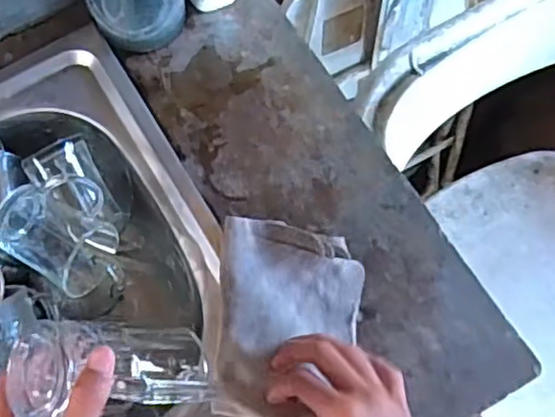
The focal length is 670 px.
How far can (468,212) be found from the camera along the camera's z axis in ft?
3.668

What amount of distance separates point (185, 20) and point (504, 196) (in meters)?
0.678

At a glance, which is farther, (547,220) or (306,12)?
(547,220)

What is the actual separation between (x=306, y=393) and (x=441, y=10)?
709mm

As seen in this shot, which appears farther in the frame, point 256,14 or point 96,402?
point 256,14

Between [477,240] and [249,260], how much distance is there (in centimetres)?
63.9

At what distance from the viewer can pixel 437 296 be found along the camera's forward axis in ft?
1.947

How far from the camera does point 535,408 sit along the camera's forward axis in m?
1.026

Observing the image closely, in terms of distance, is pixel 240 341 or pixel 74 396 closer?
pixel 74 396

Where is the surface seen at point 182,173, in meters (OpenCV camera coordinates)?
(-0.086, -0.032, 0.595)

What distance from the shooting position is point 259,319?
55.1 cm

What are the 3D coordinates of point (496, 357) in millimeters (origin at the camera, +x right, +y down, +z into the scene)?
(173, 119, 582)

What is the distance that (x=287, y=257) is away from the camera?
0.567 m

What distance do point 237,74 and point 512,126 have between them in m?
0.858

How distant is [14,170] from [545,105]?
42.38 inches

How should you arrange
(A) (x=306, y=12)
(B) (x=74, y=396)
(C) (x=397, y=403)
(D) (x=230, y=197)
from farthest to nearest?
(A) (x=306, y=12), (D) (x=230, y=197), (C) (x=397, y=403), (B) (x=74, y=396)

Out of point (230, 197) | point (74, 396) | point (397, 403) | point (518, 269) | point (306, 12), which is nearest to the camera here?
point (74, 396)

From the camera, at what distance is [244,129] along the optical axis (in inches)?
24.81

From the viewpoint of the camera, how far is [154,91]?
632mm

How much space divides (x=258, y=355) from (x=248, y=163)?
0.579 ft

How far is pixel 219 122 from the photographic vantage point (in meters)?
0.630

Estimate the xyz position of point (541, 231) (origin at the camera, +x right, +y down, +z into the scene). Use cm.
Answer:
(40.5, 3.3, 112.5)

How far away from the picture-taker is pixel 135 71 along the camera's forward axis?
0.635m
